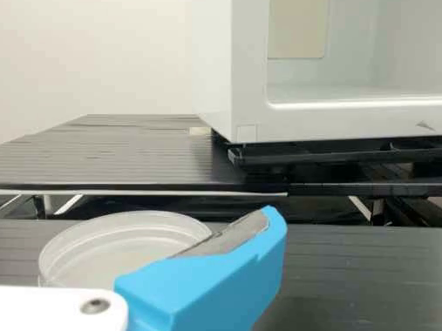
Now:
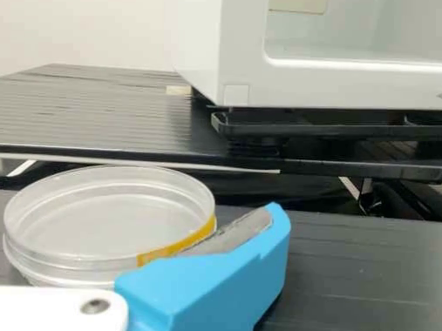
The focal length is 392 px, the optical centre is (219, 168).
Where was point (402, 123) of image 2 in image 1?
[388, 148]
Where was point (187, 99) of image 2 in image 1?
[207, 138]
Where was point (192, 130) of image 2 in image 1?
[213, 164]
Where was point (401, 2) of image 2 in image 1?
[391, 43]
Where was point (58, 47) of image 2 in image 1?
[93, 99]
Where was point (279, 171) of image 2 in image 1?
[287, 193]
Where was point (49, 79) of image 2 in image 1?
[87, 128]
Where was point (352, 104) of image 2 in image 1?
[344, 136]
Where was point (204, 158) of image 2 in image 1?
[223, 186]
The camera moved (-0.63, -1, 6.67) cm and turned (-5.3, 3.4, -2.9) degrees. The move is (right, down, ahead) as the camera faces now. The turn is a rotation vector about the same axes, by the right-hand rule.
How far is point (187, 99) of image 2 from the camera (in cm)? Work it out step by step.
In image 1: (207, 138)
Lens distortion: small
Corrected for the turn = (207, 138) rotated by (5.3, -3.4, 2.9) degrees = (186, 100)
Disparity in x = 186 - 187 = -1 px, too small to triangulate
Depth by eye ~ 55.2 cm
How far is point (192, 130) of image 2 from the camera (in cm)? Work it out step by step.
In image 1: (213, 164)
Lens distortion: small
Corrected for the turn = (213, 164) rotated by (5.3, -3.4, 2.9) degrees = (191, 127)
Disparity in y = 127 - 130 = -3 px, too small to triangulate
Depth by eye ~ 39.4 cm
